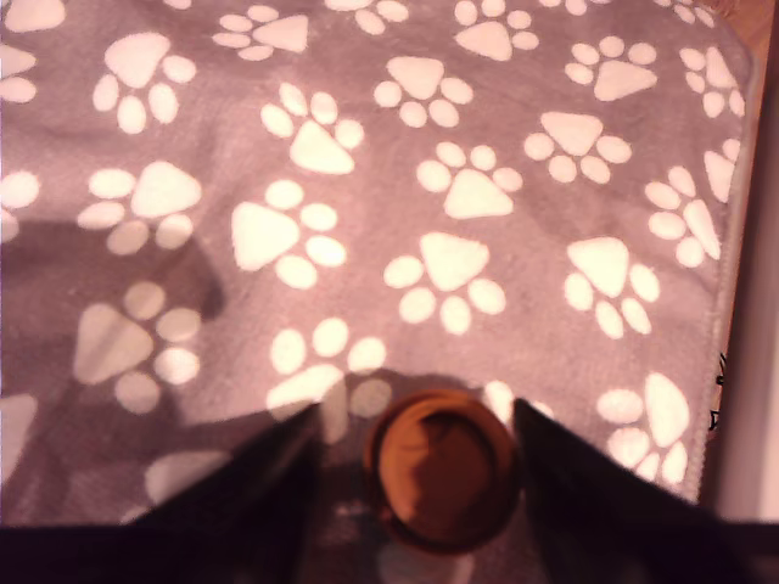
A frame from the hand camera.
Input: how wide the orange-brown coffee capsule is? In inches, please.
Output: 1.1 inches
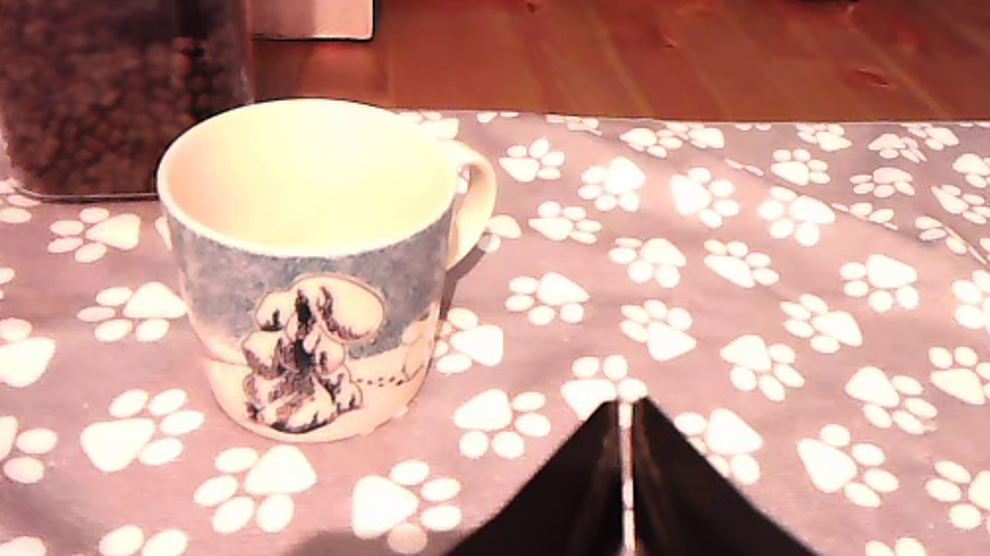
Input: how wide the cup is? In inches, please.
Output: 3.2 inches
